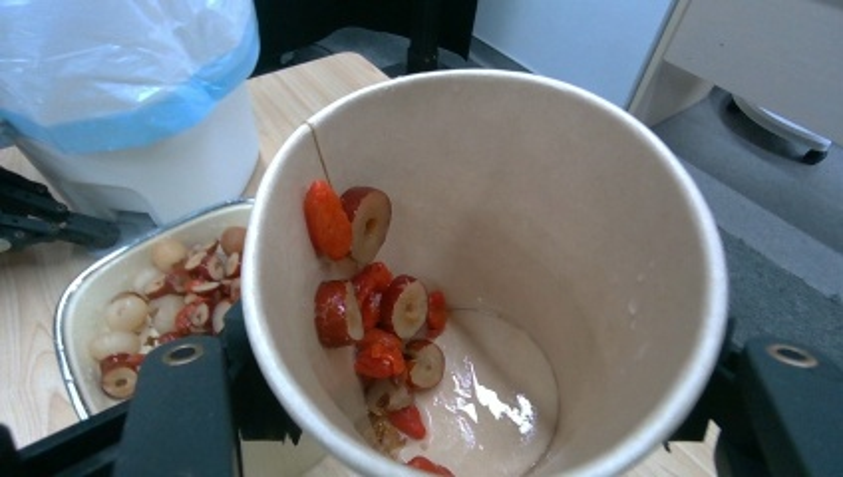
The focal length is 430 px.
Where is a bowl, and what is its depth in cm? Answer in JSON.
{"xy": [553, 227], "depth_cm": 12.3}
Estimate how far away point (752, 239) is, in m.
1.287
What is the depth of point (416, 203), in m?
0.138
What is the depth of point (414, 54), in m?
1.688
